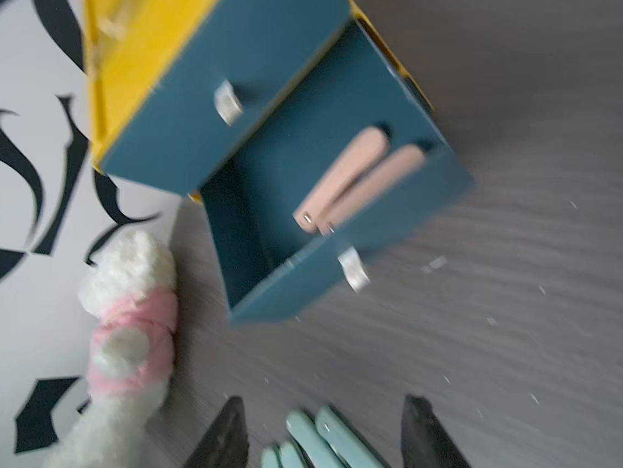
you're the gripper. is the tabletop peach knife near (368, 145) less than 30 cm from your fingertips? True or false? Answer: True.
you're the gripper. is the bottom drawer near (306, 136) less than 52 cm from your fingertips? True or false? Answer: True.
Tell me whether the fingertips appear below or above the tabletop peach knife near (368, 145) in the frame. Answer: Below.
